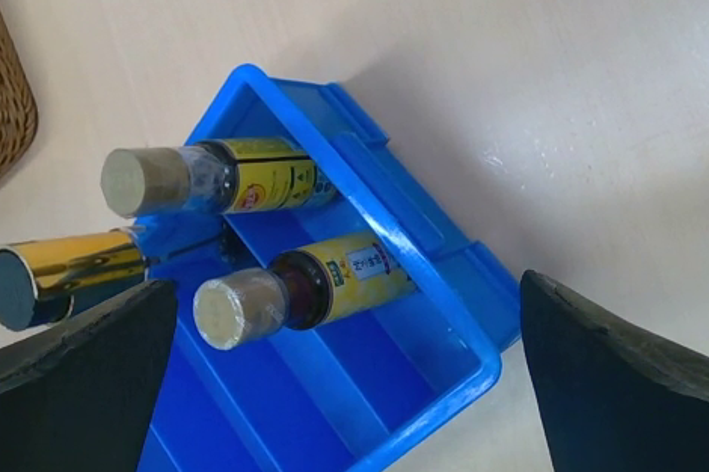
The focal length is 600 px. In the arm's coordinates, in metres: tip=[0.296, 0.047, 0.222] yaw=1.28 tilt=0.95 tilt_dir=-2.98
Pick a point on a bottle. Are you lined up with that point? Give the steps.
Bottle: pixel (314, 284)
Going straight down, the gripper lands at: (551, 228)
Offset right in the picture ~ -0.074 m
Offset up in the picture ~ -0.018 m
Picture right, in the arm's axes = (cos(yaw), sin(yaw)) = (cos(1.28), sin(1.28)) = (0.287, 0.958)
Picture up, in the arm's axes = (-sin(yaw), cos(yaw)) = (-0.958, 0.287)
Move = offset right * picture right + offset up * picture up = -0.074 * (0.287, 0.958) + (-0.018) * (-0.958, 0.287) = (-0.004, -0.076) m
Goal = tip + move = (0.296, 0.047) + (-0.004, -0.076) = (0.292, -0.029) m
Distance to move = sqrt((-0.004)**2 + (-0.076)**2) = 0.076 m
Lined up (within 0.02 m)? 0.076 >= 0.02, so no
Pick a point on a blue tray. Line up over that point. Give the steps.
Blue tray: pixel (270, 427)
Going straight down, the gripper lands at: (551, 228)
Offset right in the picture ~ -0.159 m
Offset up in the picture ~ -0.125 m
Picture right, in the arm's axes = (cos(yaw), sin(yaw)) = (cos(1.28), sin(1.28)) = (0.287, 0.958)
Picture up, in the arm's axes = (-sin(yaw), cos(yaw)) = (-0.958, 0.287)
Move = offset right * picture right + offset up * picture up = -0.159 * (0.287, 0.958) + (-0.125) * (-0.958, 0.287) = (0.074, -0.188) m
Goal = tip + move = (0.296, 0.047) + (0.074, -0.188) = (0.370, -0.141) m
Distance to move = sqrt(0.074**2 + (-0.188)**2) = 0.202 m
Already lined up (within 0.02 m)? 0.202 >= 0.02, so no
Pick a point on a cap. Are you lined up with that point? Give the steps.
Cap: pixel (240, 306)
Going straight down, the gripper lands at: (551, 228)
Offset right in the picture ~ -0.075 m
Offset up in the picture ~ -0.019 m
Picture right, in the arm's axes = (cos(yaw), sin(yaw)) = (cos(1.28), sin(1.28)) = (0.287, 0.958)
Picture up, in the arm's axes = (-sin(yaw), cos(yaw)) = (-0.958, 0.287)
Move = offset right * picture right + offset up * picture up = -0.075 * (0.287, 0.958) + (-0.019) * (-0.958, 0.287) = (-0.003, -0.077) m
Goal = tip + move = (0.296, 0.047) + (-0.003, -0.077) = (0.293, -0.030) m
Distance to move = sqrt((-0.003)**2 + (-0.077)**2) = 0.077 m
Lined up (within 0.02 m)? 0.077 >= 0.02, so no
